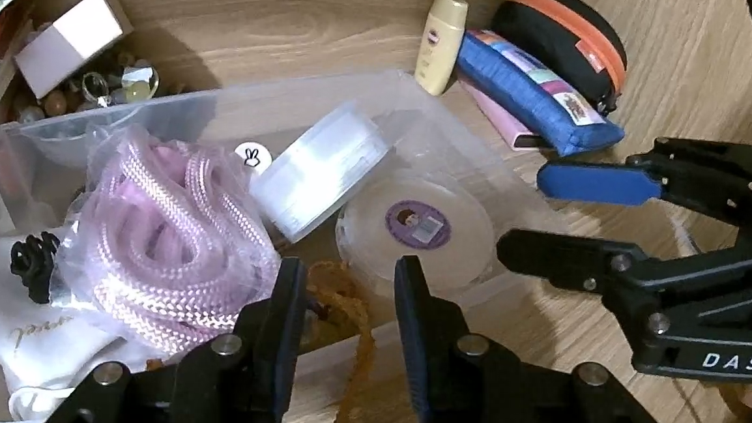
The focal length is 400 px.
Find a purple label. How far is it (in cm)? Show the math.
Location: (416, 224)
Endpoints: (388, 210), (448, 241)
Size in pixels = sqrt((448 - 388)**2 + (241 - 210)**2) = 68 px
True size ~ 2.9 cm
Depth = focal length * true size / size in pixels = 400 * 2.9 / 68 = 17.1 cm
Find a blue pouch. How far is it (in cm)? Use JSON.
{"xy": [500, 68], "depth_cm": 34.3}
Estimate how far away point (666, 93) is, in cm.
29.3
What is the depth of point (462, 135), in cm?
21.7
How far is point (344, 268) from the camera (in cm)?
15.4
